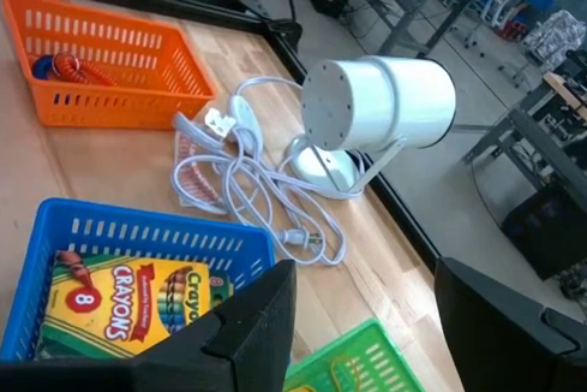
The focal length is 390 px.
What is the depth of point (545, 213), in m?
2.495
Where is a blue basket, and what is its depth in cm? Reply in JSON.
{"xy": [84, 227], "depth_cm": 25.4}
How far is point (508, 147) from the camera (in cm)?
307.6
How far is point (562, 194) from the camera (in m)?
2.421
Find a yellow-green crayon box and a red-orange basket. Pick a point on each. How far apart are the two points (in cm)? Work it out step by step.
Yellow-green crayon box: at (125, 300), depth ≈ 24.7 cm
Red-orange basket: at (138, 48), depth ≈ 40.9 cm
Difference across the image ≈ 24.0 cm
Depth difference = 40.9 - 24.7 = 16.2 cm
Straight-line distance = sqrt(difference across the image^2 + depth difference^2) = sqrt(24.0^2 + 16.2^2) = 29.0 cm
